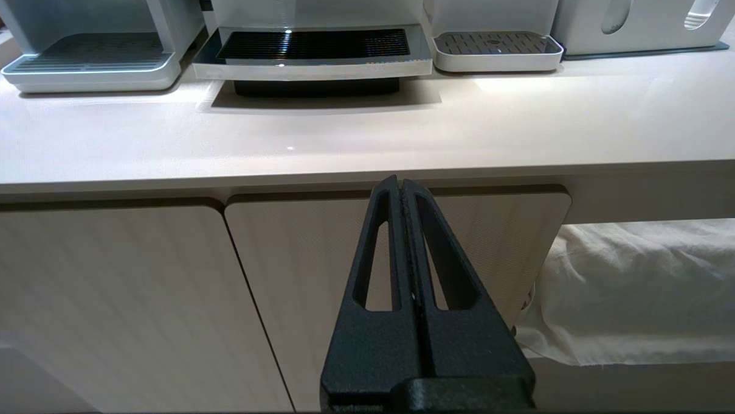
Question: camera distance: the surface at (221, 14) less than the surface at (220, 178)? Reply YES or NO.
Answer: NO

Question: Give the depth of the surface at (732, 277) relative to the camera.
Answer: 0.766 metres

Question: Tell me if the surface at (557, 337) is beyond 0.6 metres from the camera. Reply YES or NO.
Answer: YES

Question: Which is nearer to us in this shot, the surface at (14, 302) or the surface at (248, 187)?
Answer: the surface at (248, 187)

Question: How far does the camera sit from the surface at (494, 105)?
Answer: 0.527 metres

Question: Distance of the surface at (248, 187) relative to the surface at (220, 178)?
Answer: 0.033 metres

